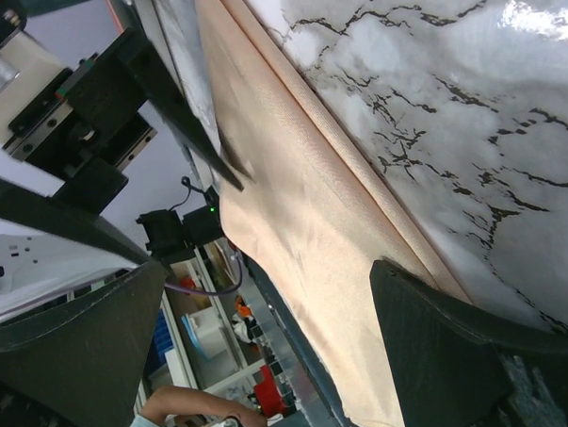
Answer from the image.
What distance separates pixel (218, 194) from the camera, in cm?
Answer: 63.4 centimeters
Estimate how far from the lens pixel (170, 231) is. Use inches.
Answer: 23.3 inches
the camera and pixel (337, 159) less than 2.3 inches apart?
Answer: no
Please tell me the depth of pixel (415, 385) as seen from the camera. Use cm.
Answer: 10.2 centimeters
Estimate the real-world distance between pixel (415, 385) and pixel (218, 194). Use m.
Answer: 0.558 meters
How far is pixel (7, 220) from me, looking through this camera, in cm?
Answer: 20.9 centimeters
